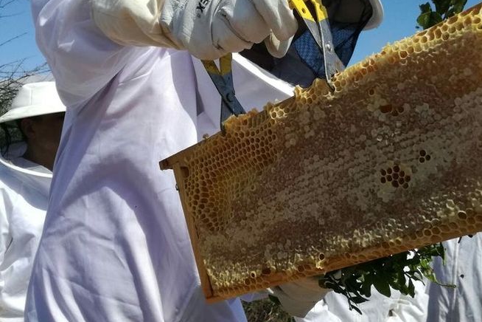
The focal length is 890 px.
Does the white glove at (x=229, y=12) lie beyond 2.8 m of the camera? Return a boolean.
Answer:
false
distance from camera to the surface at (x=351, y=197)? Round it.
Answer:
1.3 m
What is the distance between the camera and the surface at (x=102, y=122)? Round it.
Answer:
1.6 m
Quick check: how far is the surface at (x=102, y=122) from the white glove at (x=229, y=12)? Round it.
Answer:
0.4 m
From the camera, how far is the surface at (x=70, y=16)? Round it.
Answer:
1.5 m
